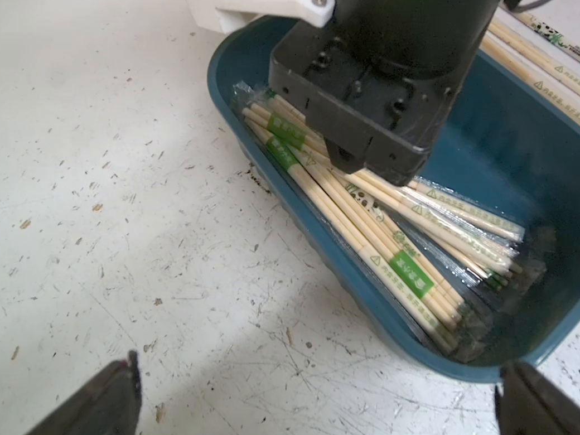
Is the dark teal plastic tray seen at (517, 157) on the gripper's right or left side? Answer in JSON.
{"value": "right"}
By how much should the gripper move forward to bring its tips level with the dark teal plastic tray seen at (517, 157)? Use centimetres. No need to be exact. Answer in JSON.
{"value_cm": 17}
